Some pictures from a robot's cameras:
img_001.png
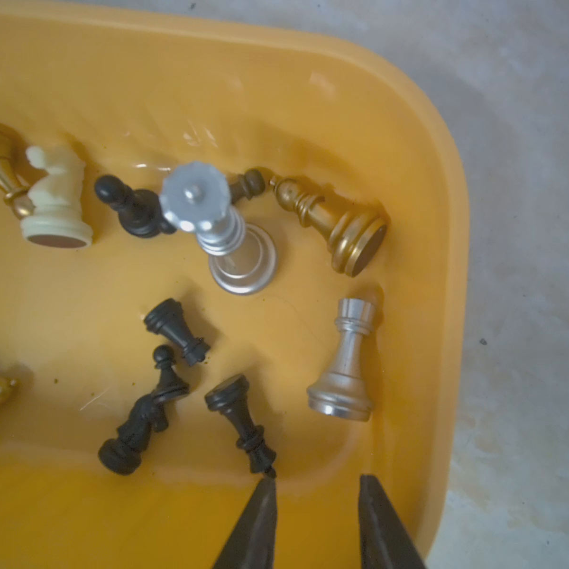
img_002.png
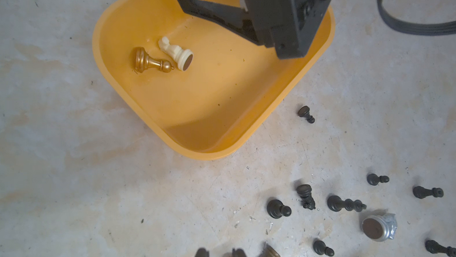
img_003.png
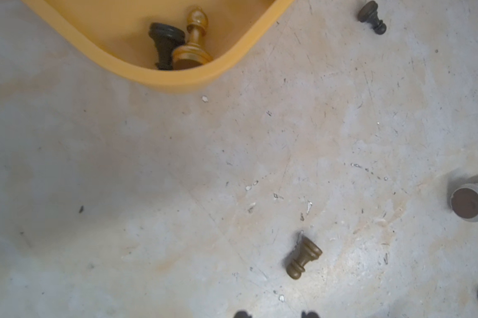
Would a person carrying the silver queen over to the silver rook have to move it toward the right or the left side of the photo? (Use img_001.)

Right

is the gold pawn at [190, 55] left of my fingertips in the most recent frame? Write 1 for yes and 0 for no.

1

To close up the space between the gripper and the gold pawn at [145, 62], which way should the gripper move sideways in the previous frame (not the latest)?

Left

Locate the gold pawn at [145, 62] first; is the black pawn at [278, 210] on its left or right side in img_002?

Right

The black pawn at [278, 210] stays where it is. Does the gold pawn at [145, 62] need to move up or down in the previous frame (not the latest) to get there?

Down

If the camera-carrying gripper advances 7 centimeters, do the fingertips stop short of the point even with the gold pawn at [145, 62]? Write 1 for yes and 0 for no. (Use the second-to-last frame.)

1

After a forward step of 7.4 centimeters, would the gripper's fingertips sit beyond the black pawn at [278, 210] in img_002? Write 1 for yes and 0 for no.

0

